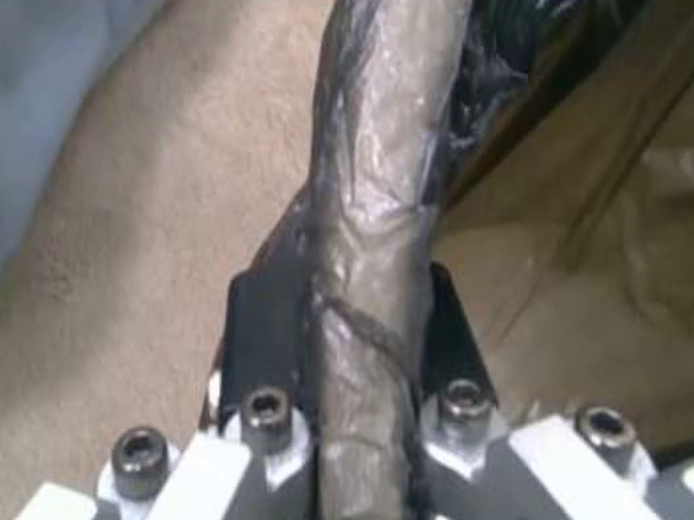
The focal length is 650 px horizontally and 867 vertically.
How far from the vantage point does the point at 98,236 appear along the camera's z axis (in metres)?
0.421

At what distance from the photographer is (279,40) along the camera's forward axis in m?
0.574

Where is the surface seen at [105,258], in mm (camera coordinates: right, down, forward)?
(-161, 0, 415)

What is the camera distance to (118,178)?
1.471 feet

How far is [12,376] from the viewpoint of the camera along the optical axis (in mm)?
359

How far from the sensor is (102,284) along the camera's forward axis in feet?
1.331

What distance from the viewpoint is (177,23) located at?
54.1 centimetres

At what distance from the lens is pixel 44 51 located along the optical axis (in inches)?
11.03

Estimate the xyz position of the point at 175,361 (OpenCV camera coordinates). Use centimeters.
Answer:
(-10.8, 4.8, 39.7)

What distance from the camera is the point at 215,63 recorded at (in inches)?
21.03

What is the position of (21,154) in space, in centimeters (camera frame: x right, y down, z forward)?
(-14.8, -3.6, 27.8)

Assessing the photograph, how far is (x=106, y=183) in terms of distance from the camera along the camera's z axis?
0.443 m
